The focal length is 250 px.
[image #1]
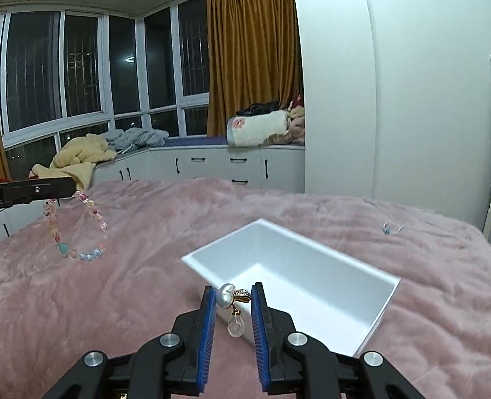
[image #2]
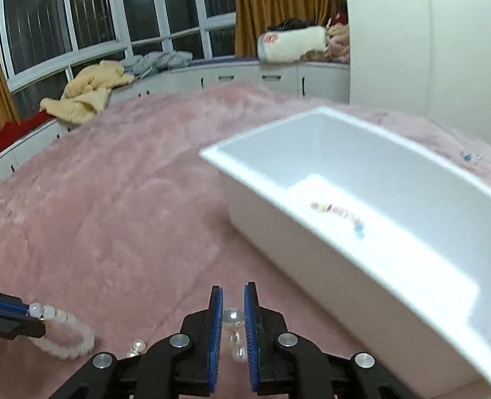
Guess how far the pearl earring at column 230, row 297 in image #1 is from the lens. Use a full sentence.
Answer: The camera is separated from the pearl earring at column 230, row 297 in image #1 by 12 cm.
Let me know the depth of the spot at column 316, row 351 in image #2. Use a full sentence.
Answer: In camera coordinates, the spot at column 316, row 351 in image #2 has a depth of 7 cm.
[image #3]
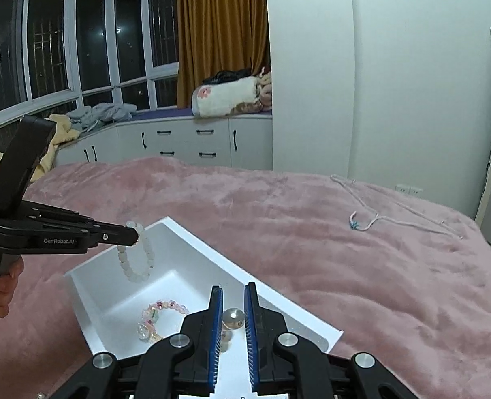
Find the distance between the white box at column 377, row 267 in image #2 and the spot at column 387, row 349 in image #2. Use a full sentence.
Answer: A straight line from the white box at column 377, row 267 in image #2 to the spot at column 387, row 349 in image #2 would be 8 cm long.
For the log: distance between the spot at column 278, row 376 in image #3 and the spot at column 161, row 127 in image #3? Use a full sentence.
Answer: A string stretched from the spot at column 278, row 376 in image #3 to the spot at column 161, row 127 in image #3 would measure 193 cm.
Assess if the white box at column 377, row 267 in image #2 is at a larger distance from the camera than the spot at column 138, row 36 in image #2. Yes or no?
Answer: no
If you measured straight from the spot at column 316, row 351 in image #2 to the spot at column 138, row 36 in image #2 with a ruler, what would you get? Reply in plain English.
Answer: Straight-line distance, the spot at column 316, row 351 in image #2 to the spot at column 138, row 36 in image #2: 291 cm.
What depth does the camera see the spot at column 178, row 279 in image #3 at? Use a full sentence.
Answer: The camera's distance to the spot at column 178, row 279 in image #3 comes out to 38 cm.
